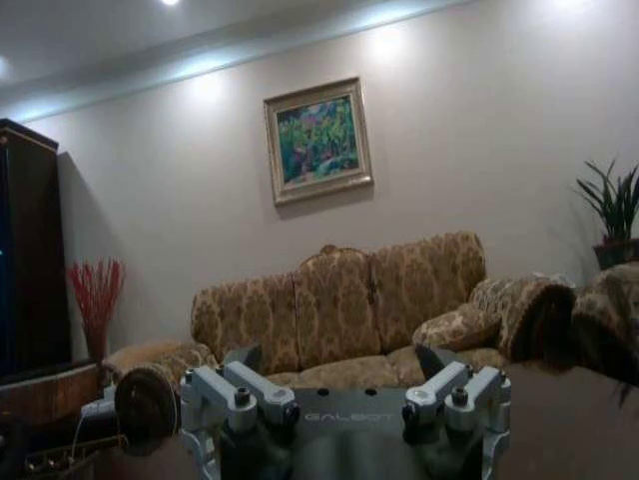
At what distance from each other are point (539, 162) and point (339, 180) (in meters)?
1.58

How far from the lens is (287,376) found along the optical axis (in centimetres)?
200.6

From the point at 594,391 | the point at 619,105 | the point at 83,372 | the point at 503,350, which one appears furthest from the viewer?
the point at 619,105

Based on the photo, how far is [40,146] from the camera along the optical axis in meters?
2.66

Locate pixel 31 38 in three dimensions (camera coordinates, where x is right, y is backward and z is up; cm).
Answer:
(-224.9, -249.0, 120.1)

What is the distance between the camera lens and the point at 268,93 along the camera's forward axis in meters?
2.75

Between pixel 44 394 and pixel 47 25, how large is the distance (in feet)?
6.62

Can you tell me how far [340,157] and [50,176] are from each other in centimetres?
245.4

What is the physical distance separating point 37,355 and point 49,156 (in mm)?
1232

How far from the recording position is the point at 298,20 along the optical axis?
107.91 inches

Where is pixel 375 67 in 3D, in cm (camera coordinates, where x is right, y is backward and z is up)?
(44.8, -269.1, 111.5)

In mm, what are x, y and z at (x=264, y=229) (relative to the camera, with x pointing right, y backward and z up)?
(-479, -2666, 101)

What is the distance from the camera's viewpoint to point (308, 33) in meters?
2.75

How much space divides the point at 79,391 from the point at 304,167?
1.90 metres

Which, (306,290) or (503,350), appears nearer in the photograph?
(503,350)

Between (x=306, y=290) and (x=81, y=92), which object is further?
(x=81, y=92)

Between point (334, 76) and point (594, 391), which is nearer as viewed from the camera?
point (594, 391)

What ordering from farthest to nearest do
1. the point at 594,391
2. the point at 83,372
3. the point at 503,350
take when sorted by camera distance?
the point at 83,372 → the point at 503,350 → the point at 594,391

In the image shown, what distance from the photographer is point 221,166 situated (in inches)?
107.52

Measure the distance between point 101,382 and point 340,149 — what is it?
7.034 feet

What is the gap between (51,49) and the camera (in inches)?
102.88

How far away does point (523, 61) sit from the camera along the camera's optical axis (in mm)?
2585

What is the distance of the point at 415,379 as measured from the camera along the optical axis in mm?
1519
